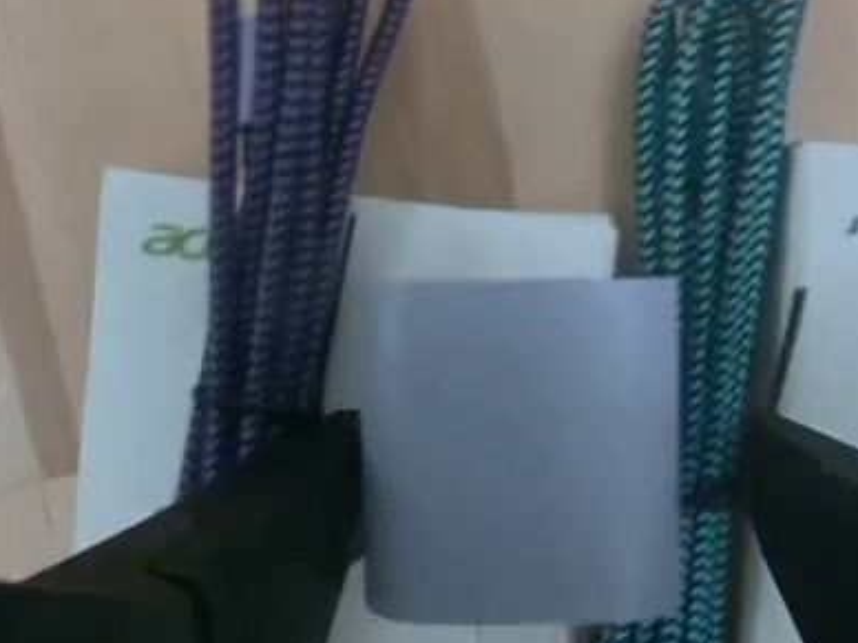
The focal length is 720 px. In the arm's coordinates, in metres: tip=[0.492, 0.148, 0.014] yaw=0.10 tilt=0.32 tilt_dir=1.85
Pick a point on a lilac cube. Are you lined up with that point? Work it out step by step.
Lilac cube: at (520, 445)
Going straight down, the gripper lands at: (558, 434)
Gap right in the picture ≈ -0.005 m
Gap up in the picture ≈ 0.001 m
Picture right, in the arm's axes = (cos(yaw), sin(yaw)) = (cos(0.10), sin(0.10)) = (0.995, 0.100)
Picture up, in the arm's axes = (-sin(yaw), cos(yaw)) = (-0.100, 0.995)
Move = gap right × picture right + gap up × picture up = -0.005 × (0.995, 0.100) + 0.001 × (-0.100, 0.995) = (-0.005, 0.000) m
New position = tip + move = (0.492, 0.148) + (-0.005, 0.000) = (0.487, 0.148) m
Distance to move = √((-0.005)² + 0.000²) = 0.005 m
Lined up (within 0.02 m)? 0.005 < 0.02, so yes
